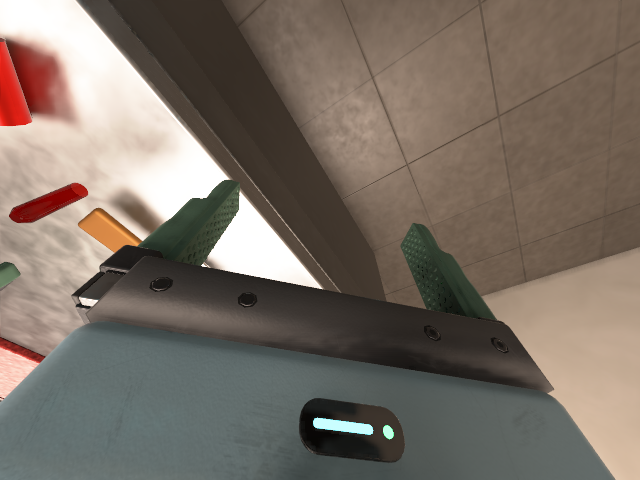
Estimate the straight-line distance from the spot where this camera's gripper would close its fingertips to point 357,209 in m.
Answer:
1.305

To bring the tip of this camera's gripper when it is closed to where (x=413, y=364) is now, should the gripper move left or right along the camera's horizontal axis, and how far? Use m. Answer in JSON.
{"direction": "right", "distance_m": 0.018}

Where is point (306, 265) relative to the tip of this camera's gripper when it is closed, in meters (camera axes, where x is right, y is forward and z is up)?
(-0.033, 0.341, -0.069)

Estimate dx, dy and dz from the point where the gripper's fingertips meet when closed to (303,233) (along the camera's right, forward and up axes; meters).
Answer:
(-0.045, 0.429, 0.001)

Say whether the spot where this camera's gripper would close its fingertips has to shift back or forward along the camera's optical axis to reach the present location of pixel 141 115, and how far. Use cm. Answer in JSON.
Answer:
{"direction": "forward", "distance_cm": 17.9}

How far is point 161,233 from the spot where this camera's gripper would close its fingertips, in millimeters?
91

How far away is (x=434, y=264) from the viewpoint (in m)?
0.120

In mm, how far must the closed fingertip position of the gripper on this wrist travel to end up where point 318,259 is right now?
448

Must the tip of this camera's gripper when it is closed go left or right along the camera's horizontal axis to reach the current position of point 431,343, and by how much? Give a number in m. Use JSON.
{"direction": "right", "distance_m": 0.025}

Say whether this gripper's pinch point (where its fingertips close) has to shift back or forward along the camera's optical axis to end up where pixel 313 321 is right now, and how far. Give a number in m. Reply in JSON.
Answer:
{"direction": "back", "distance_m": 0.094}

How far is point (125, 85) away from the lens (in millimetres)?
310

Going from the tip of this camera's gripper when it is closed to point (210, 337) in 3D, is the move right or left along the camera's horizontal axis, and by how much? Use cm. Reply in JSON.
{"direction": "left", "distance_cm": 2.8}

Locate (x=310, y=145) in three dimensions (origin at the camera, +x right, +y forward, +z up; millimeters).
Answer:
(-50, 1222, 495)

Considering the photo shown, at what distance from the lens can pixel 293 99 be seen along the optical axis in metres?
1.106

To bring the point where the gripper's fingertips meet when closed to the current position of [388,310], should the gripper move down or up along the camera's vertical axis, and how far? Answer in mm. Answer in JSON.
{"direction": "down", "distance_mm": 36}

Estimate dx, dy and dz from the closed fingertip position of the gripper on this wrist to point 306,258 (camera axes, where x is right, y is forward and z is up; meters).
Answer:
(-0.033, 0.356, -0.056)

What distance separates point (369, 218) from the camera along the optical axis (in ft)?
4.788

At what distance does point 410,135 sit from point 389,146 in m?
0.110

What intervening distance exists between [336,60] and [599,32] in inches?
41.62

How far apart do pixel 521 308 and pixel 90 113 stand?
2.249m
